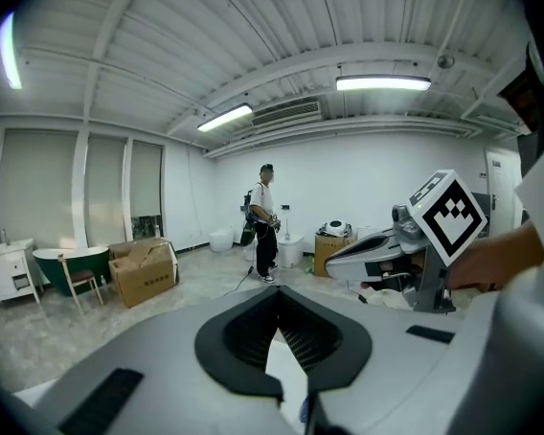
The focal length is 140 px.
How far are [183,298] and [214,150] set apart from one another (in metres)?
3.36

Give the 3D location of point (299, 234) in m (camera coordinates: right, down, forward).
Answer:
(0.598, 0.371, 3.129)

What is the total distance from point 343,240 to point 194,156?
4.02m

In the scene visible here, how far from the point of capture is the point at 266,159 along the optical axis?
3.33 m

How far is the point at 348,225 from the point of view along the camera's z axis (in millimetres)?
2289

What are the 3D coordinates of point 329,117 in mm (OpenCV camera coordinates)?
(1210, -2105, 2531)

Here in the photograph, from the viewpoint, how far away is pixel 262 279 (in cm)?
211.8

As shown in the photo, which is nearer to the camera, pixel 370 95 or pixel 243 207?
pixel 370 95

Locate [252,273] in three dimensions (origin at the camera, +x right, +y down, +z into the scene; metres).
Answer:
(-0.339, 0.964, 2.392)

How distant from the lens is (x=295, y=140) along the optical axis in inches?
113.85

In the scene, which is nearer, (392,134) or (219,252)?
(392,134)

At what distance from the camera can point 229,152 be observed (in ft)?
12.16

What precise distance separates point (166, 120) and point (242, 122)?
1662 mm

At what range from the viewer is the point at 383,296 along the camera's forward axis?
1480 millimetres

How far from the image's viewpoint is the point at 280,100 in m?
2.00

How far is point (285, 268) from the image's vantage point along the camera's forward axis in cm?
254.7

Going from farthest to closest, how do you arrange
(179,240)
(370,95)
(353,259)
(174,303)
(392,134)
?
(179,240) > (392,134) > (370,95) > (174,303) > (353,259)

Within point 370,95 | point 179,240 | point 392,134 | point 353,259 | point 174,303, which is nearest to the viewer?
point 353,259

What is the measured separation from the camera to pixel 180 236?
3.28 metres

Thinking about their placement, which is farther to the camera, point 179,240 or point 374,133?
point 179,240

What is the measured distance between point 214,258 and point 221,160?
2.74 meters

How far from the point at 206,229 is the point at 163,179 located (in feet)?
5.71

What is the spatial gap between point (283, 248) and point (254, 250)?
68.0cm
